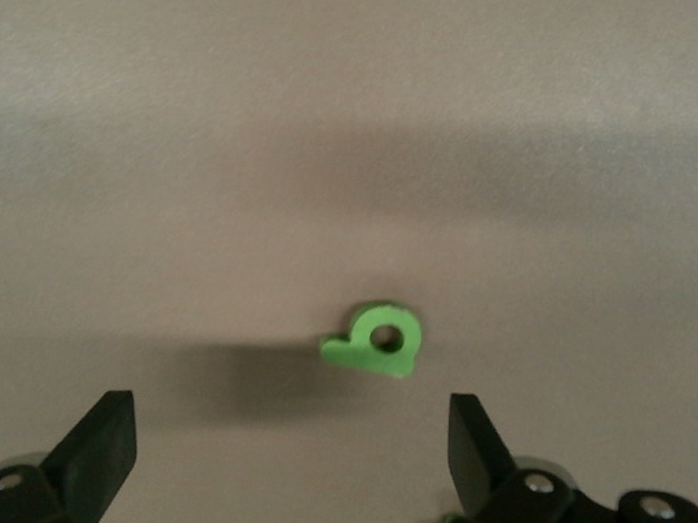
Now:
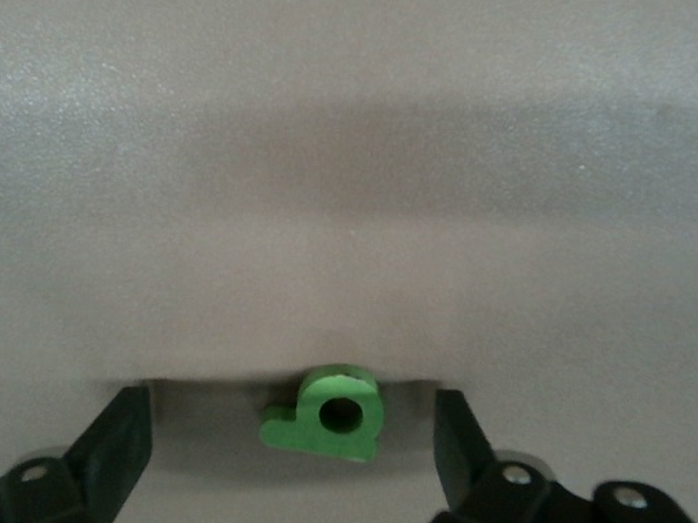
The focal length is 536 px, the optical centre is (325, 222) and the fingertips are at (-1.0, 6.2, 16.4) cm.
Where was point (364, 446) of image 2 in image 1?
[404, 364]
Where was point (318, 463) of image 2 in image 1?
[364, 380]
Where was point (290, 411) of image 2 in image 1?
[344, 336]
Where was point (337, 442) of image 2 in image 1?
[383, 361]
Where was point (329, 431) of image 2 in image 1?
[377, 351]
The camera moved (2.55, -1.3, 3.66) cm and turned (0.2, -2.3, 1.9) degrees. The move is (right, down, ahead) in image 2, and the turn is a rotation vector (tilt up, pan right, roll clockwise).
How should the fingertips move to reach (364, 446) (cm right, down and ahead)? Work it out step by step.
In image 1: (404, 364)
Lens distortion: small
With the camera's turn undone = (404, 364) rotated by (-0.2, 2.3, -1.9) degrees = (431, 364)
Parallax in y = 364 − 446 = -82 px
Pixels from centre = 364 − 222 = 142 px
Depth = (focal length × move down − pixels from centre × move ahead) / parallax = (536 × (-1.3) − 142 × 3.66) / (-82) = (-696.8 − 519.72) / (-82) = -1216.52 / (-82) = 14.8 cm
Right of the camera = (x − centre x) × depth / focal length = (364 − 325) × 14.8 / 536 = 1.1 cm
Down from the camera = (y − centre y) × depth / focal length = (446 − 222) × 14.8 / 536 = 6.2 cm
From the fingertips = (right, down, depth) − fingertips = (1.1, 6.2, 14.8) − (-1.0, 6.2, 16.4) = (2.1, 0.0, -1.6) cm
Is that point where the fingertips would close? maybe
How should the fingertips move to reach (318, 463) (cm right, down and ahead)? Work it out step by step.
In image 1: (364, 380)
Lens distortion: small
With the camera's turn undone = (364, 380) rotated by (-0.2, 2.3, -1.9) degrees = (391, 381)
Parallax in y = 381 − 463 = -82 px
Pixels from centre = 381 − 222 = 159 px
Depth = (focal length × move down − pixels from centre × move ahead) / parallax = (536 × (-1.3) − 159 × 3.66) / (-82) = (-696.8 − 581.94) / (-82) = -1278.74 / (-82) = 15.6 cm
Right of the camera = (x − centre x) × depth / focal length = (318 − 325) × 15.6 / 536 = -0.2 cm
Down from the camera = (y − centre y) × depth / focal length = (463 − 222) × 15.6 / 536 = 7.0 cm
From the fingertips = (right, down, depth) − fingertips = (-0.2, 7.0, 15.6) − (-1.0, 6.2, 16.4) = (0.8, 0.8, -0.8) cm
Is that point where the fingertips would close? yes
